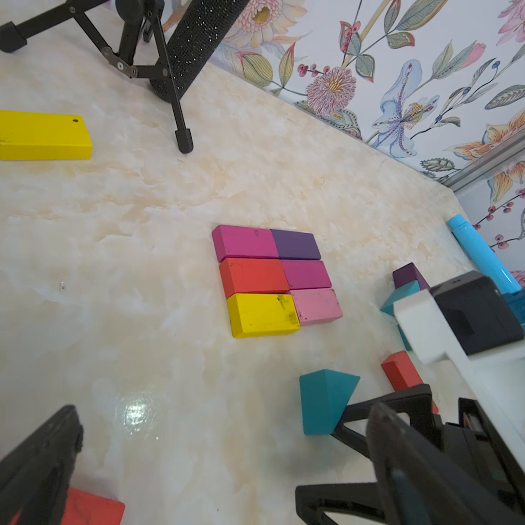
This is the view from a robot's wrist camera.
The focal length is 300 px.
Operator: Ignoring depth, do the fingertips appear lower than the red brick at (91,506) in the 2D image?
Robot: Nope.
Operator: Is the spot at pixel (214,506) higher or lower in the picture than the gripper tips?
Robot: In the picture, the spot at pixel (214,506) appears lower than the gripper tips.
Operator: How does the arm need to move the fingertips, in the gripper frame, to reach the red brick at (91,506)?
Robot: 6.2 cm to the left, 7.1 cm down and 1.0 cm forward, relative to the hand.
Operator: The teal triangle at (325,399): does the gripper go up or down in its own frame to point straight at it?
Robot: For pointing at the teal triangle at (325,399), the required vertical shift in the gripper's own frame is down.
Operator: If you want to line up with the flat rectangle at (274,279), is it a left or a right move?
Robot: Right for the flat rectangle at (274,279).
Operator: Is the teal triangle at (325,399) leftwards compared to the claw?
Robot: Nope
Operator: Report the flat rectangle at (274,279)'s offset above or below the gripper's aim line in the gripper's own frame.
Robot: The TCP, moving up or down in gripper coordinates to center on the flat rectangle at (274,279), needs to go 4.7 cm down.
